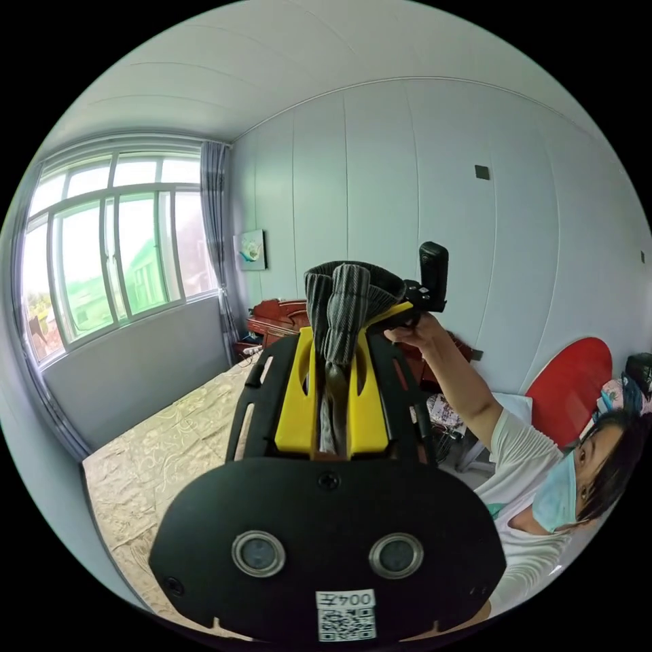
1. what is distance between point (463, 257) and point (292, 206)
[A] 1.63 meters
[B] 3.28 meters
A
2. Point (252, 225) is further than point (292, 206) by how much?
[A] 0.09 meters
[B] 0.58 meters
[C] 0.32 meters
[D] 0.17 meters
C
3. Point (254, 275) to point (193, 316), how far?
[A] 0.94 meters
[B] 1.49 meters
A
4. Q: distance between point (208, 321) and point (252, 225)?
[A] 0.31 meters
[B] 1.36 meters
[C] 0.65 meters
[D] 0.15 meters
B
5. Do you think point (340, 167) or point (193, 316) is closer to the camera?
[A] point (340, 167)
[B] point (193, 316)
A
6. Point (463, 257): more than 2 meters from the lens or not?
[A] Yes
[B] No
B
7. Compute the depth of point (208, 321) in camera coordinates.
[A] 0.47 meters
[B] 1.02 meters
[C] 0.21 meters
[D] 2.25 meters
D
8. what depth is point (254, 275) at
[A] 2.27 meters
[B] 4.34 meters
A
